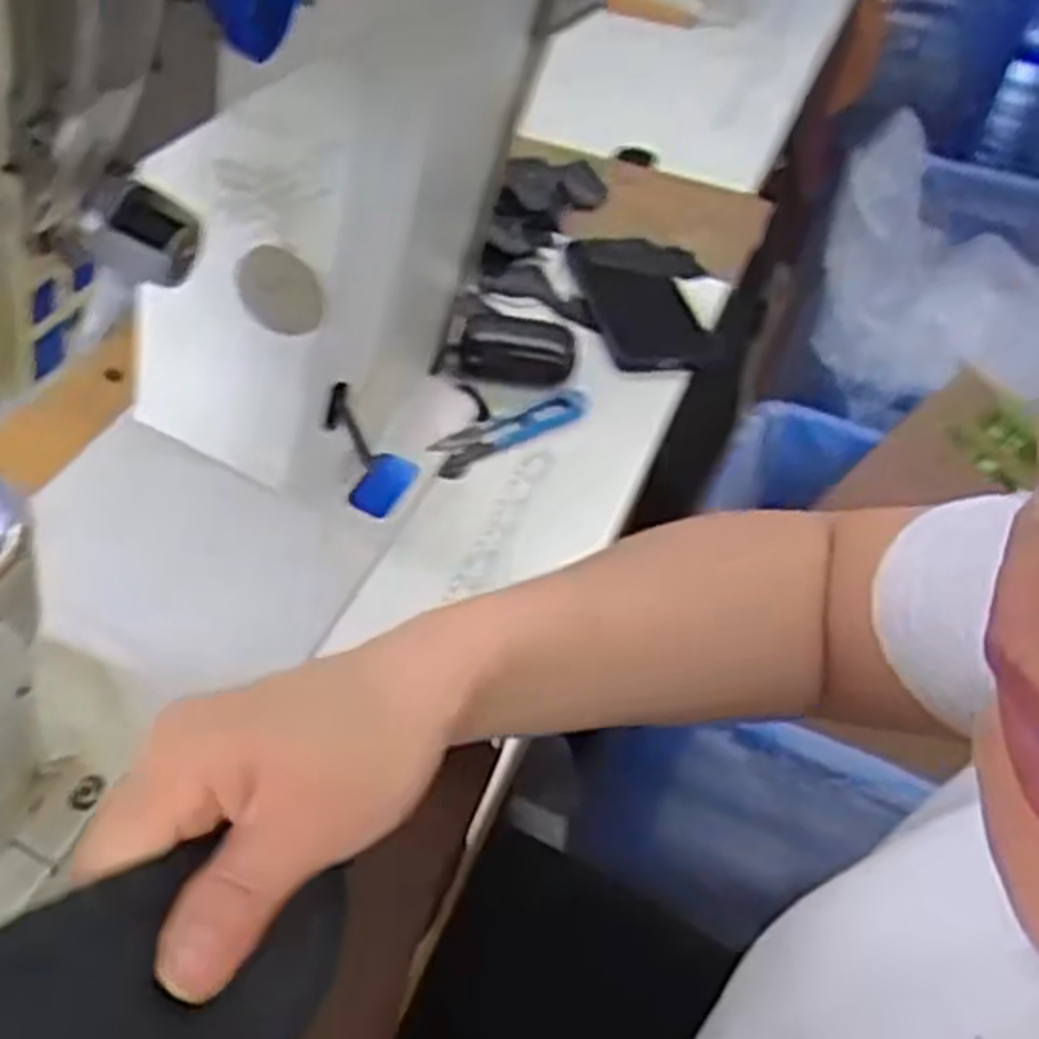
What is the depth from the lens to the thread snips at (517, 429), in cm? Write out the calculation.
Edges: (439, 469), (586, 398)
Real size across the view ≈ 10.8 cm
Size in pixels = √((586 − 439)² + (469 − 398)²) = 163 px
Focal length ≈ 1080 px
Depth = focal length × real size / size in pixels = 1080 × 10.8 / 163 = 71.6 cm
